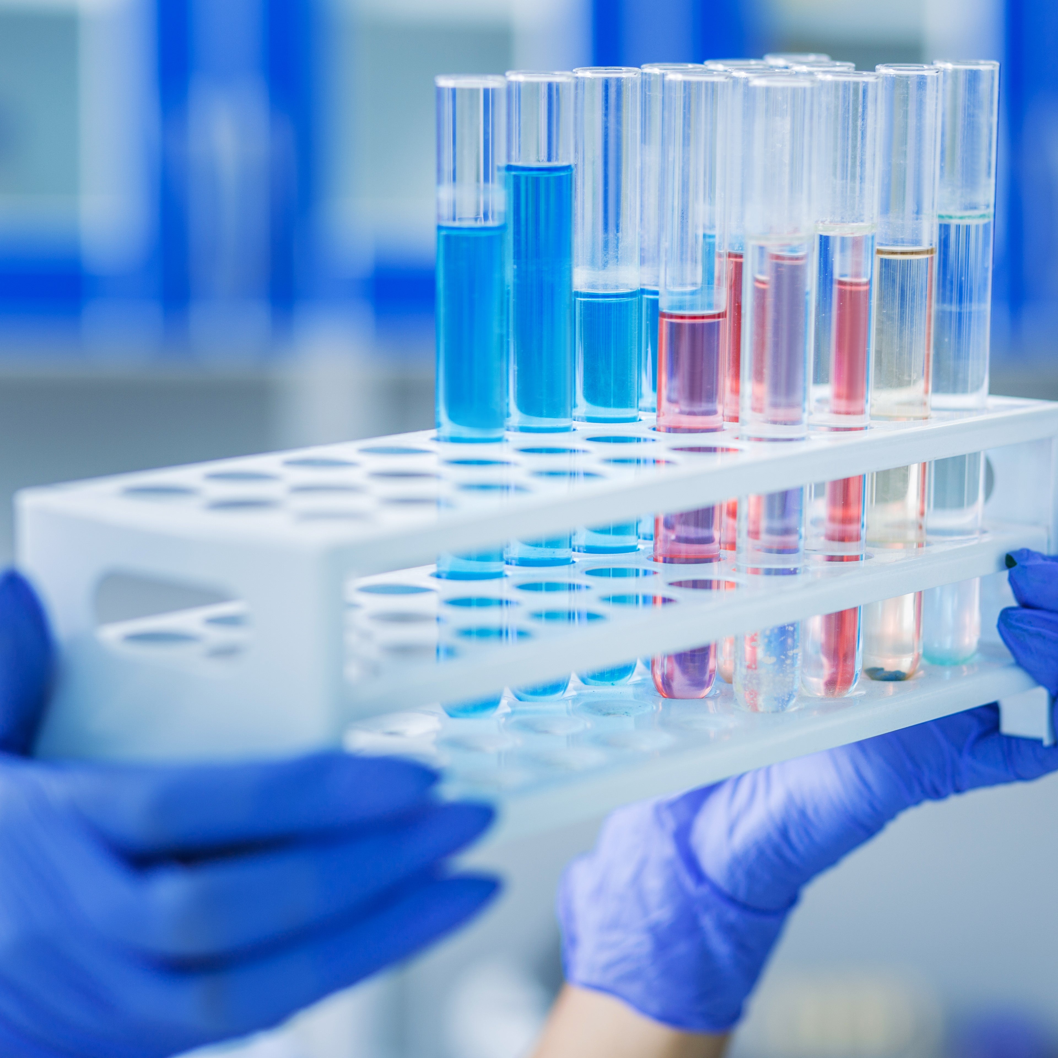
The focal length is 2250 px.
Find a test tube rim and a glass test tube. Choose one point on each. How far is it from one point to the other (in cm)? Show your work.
Test tube rim: at (470, 80), depth ≈ 51.9 cm
Glass test tube: at (777, 361), depth ≈ 54.4 cm
Gap in the image plane ≈ 9.7 cm
Depth gap = 54.4 − 51.9 = 2.5 cm
Straight-line distance = √(gap in the image plane² + depth gap²) = √(9.7² + 2.5²) = 10.0 cm
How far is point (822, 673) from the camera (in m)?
0.563
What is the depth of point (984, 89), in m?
0.571
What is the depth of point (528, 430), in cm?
55.4
